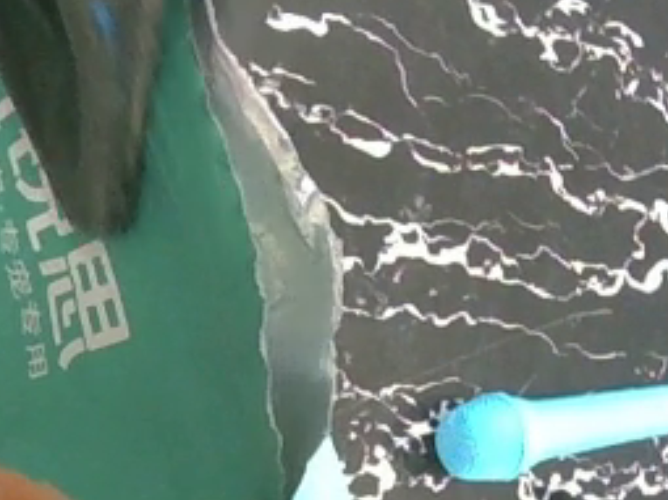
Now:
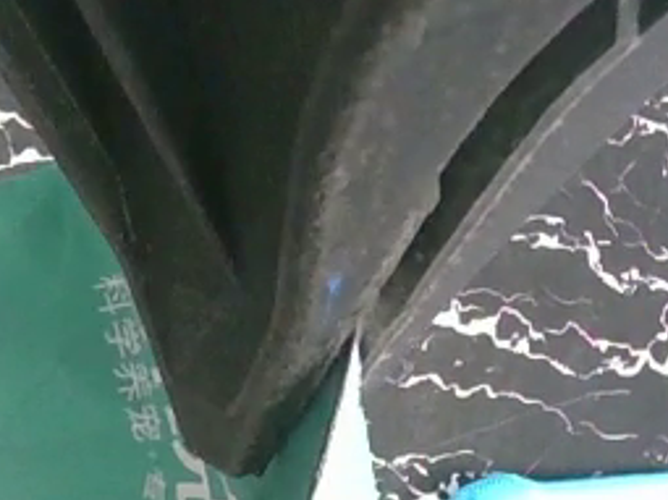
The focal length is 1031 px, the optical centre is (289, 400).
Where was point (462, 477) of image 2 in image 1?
[451, 403]
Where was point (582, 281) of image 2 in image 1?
[548, 205]
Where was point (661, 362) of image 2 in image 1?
[640, 280]
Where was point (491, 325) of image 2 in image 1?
[461, 254]
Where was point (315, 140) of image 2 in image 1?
moved
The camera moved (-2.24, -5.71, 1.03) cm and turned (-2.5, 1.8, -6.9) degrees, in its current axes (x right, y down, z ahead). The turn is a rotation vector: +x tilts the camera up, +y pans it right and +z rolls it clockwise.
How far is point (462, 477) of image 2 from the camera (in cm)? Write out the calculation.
Match in image 1: (451, 403)
Lens distortion: small
With the camera's turn undone = (451, 403) rotated by (2.5, -1.8, 6.9) degrees = (419, 376)
Parallax in y = 376 − 477 = -101 px
Pixels from centre = 376 − 400 = -24 px
Depth = (focal length × move down − pixels from centre × move ahead) ÷ parallax = (1031 × (-5.71) − (-24) × 1.03) ÷ (-101) = (-5887.01 − (-24.72)) ÷ (-101) = -5862.29 ÷ (-101) = 58.0 cm
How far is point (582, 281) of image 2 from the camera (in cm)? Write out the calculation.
Match in image 1: (548, 205)
Lens distortion: small
With the camera's turn undone = (548, 205) rotated by (2.5, -1.8, 6.9) degrees = (540, 191)
Parallax in y = 191 − 281 = -90 px
Pixels from centre = 191 − 400 = -209 px
Depth = (focal length × move down − pixels from centre × move ahead) ÷ parallax = (1031 × (-5.71) − (-209) × 1.03) ÷ (-90) = (-5887.01 − (-215.27)) ÷ (-90) = -5671.74 ÷ (-90) = 63.0 cm
